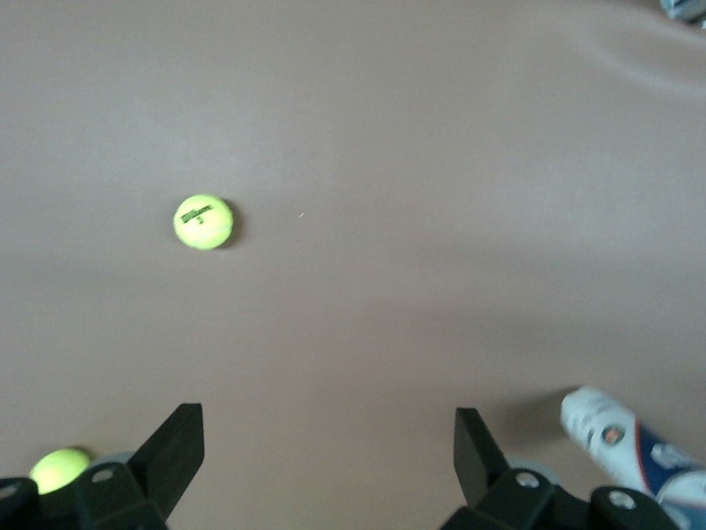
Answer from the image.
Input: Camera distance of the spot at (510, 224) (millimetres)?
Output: Roughly 578 millimetres.
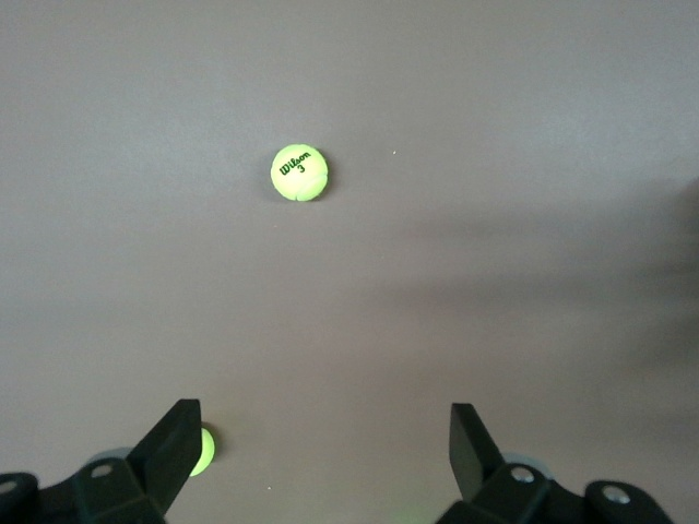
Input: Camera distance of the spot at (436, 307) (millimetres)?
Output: Roughly 588 millimetres.
